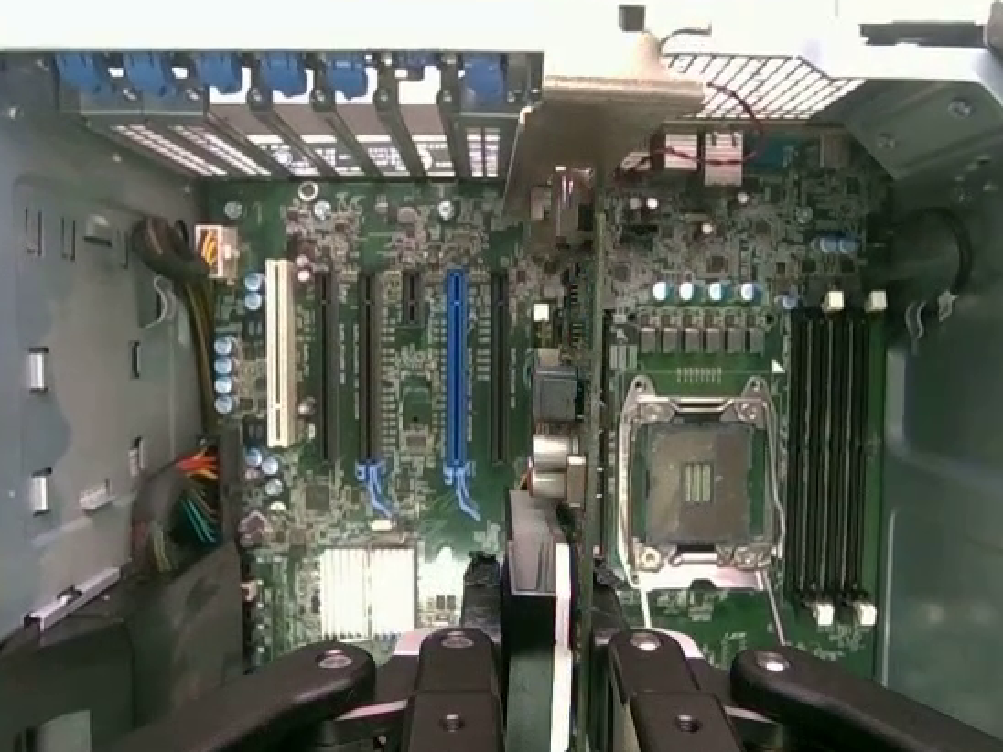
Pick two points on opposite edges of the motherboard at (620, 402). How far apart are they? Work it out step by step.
Real size ≈ 31.4 cm
Endpoints: (217, 399), (877, 404)
Size in pixels = √((877 − 217)² + (404 − 399)²) = 660 px
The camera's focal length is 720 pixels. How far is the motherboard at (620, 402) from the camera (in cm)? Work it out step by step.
Depth = focal length × real size / size in pixels = 720 × 31.4 / 660 = 34.3 cm
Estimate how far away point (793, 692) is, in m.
0.093
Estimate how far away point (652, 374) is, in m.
0.344
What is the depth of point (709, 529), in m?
0.345
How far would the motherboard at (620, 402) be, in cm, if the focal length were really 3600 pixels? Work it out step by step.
Depth = focal length × real size / size in pixels = 3600 × 31.4 / 660 = 171.3 cm
